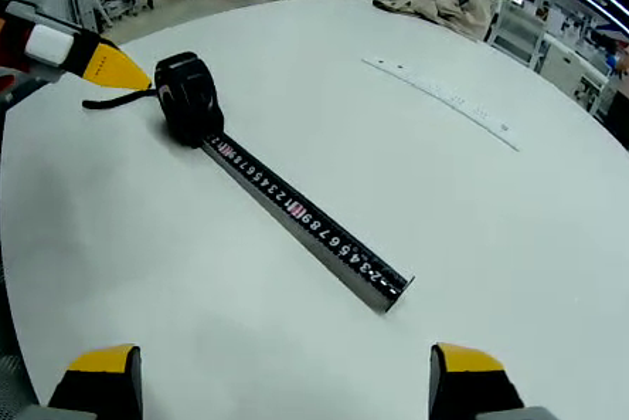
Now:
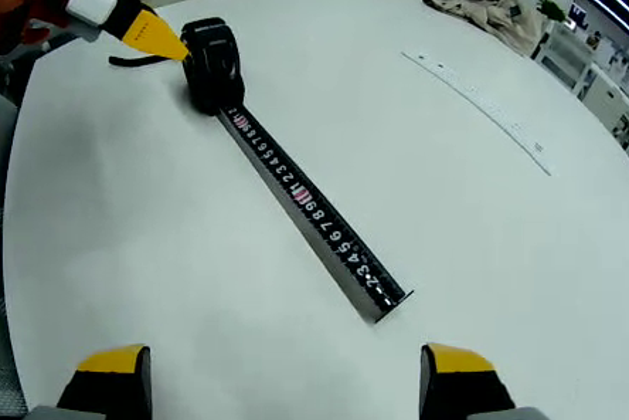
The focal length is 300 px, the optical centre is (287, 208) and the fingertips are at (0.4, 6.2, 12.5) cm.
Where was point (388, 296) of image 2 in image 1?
[393, 286]
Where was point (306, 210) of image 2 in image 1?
[303, 223]
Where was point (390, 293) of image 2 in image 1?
[394, 283]
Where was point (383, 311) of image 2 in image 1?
[390, 300]
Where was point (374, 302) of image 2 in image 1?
[381, 294]
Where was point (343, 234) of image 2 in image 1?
[341, 239]
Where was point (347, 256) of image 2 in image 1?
[349, 257]
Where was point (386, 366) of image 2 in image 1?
[393, 354]
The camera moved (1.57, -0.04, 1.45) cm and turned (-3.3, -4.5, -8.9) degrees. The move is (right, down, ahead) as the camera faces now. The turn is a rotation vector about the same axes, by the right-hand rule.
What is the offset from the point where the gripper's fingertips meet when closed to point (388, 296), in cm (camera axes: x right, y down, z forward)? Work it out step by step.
Match in image 1: (393, 286)
Lens distortion: small
With the camera's turn undone = (393, 286) rotated by (3.3, 4.5, 8.9) degrees = (406, 287)
Shift in x = 406 - 388 = 18 px
Pixels from centre = 406 - 287 = 119 px
Depth = (focal length * move right - pixels from centre * move ahead) / shift = (300 * 1.57 - 119 * 1.45) / 18 = (471 - 172.55) / 18 = 298.45 / 18 = 16.6 cm
Right of the camera ≈ 6.0 cm
Down from the camera ≈ 5.2 cm
From the fingertips = (right, down, depth) - fingertips = (6.0, 5.2, 16.6) - (0.4, 6.2, 12.5) = (5.6, -1.0, 4.1) cm
If I closed now, would that point be between the fingertips? no
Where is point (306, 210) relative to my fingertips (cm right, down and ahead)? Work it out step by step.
Match in image 1: (303, 223)
Lens distortion: small
With the camera's turn undone = (303, 223) rotated by (3.3, 4.5, 8.9) degrees = (325, 210)
Shift in x = 325 - 306 = 19 px
Pixels from centre = 325 - 287 = 38 px
Depth = (focal length * move right - pixels from centre * move ahead) / shift = (300 * 1.57 - 38 * 1.45) / 19 = (471 - 55.1) / 19 = 415.9 / 19 = 21.9 cm
Right of the camera = (x - centre x) * depth / focal length = (306 - 287) * 21.9 / 300 = 1.4 cm
Down from the camera = (y - centre y) * depth / focal length = (210 - 208) * 21.9 / 300 = 0.1 cm
From the fingertips = (right, down, depth) - fingertips = (1.4, 0.1, 21.9) - (0.4, 6.2, 12.5) = (1.0, -6.1, 9.4) cm
If I closed now, would that point be between the fingertips? no
